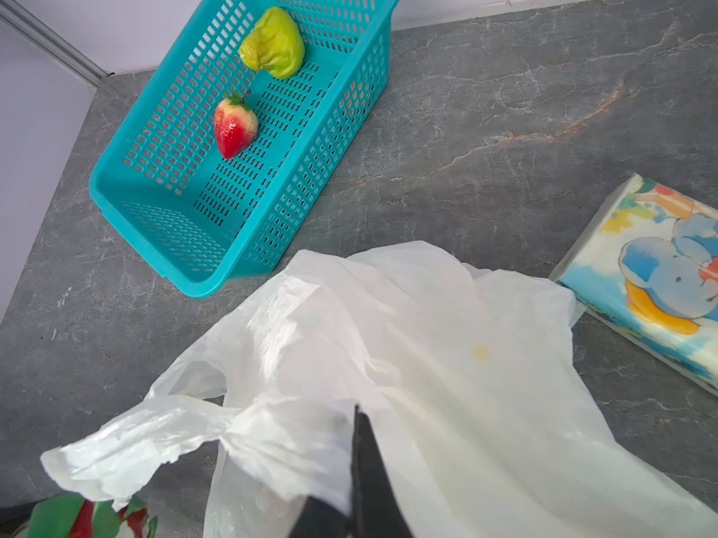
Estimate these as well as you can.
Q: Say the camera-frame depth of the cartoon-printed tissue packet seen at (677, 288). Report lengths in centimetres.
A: 19.6 cm
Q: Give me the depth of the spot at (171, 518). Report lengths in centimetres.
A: 33.6 cm
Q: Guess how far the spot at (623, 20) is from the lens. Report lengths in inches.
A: 12.0 in
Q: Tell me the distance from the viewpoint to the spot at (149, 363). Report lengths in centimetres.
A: 39.7 cm
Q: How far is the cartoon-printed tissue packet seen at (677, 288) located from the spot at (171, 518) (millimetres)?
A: 496 mm
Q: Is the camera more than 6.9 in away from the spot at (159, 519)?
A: Yes
